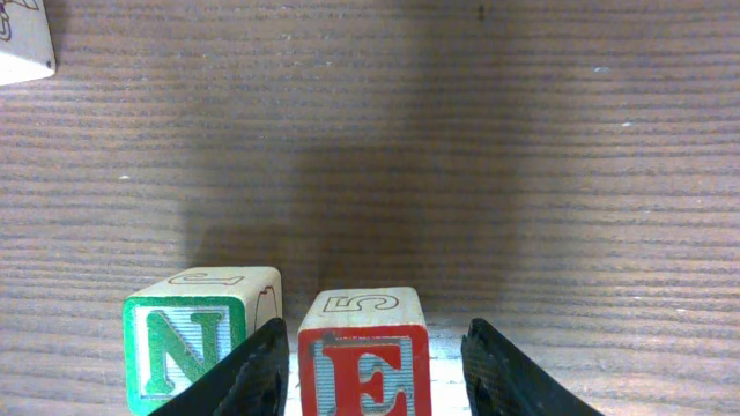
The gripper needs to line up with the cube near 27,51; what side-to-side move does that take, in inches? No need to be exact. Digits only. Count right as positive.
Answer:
-4
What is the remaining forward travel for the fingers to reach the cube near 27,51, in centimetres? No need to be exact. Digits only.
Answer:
4
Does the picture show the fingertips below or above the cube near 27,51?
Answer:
below
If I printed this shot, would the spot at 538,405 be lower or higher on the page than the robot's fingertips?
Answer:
lower
